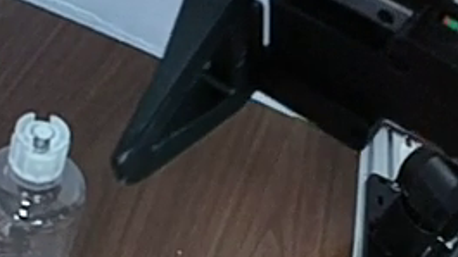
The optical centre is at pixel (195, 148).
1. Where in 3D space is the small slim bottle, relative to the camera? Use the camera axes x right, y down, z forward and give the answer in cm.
-9.4, 2.0, 31.7
